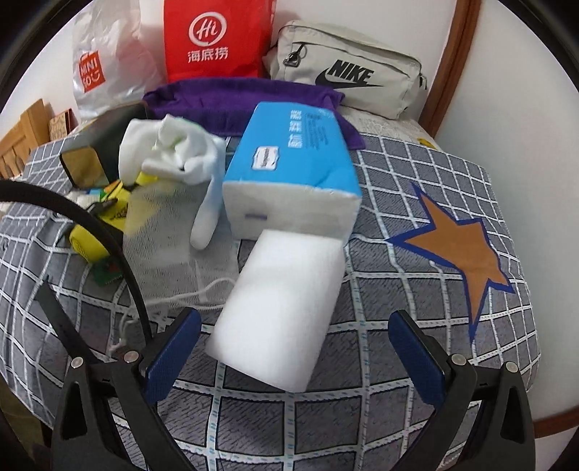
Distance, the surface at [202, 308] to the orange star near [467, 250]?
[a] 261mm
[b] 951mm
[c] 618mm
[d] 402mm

a

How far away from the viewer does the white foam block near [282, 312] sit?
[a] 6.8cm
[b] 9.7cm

b

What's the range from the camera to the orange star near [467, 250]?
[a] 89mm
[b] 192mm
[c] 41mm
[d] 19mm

b

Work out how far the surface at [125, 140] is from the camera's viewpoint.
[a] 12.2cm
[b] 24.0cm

a

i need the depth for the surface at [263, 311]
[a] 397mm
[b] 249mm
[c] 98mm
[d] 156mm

c

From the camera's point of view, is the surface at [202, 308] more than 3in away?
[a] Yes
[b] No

a

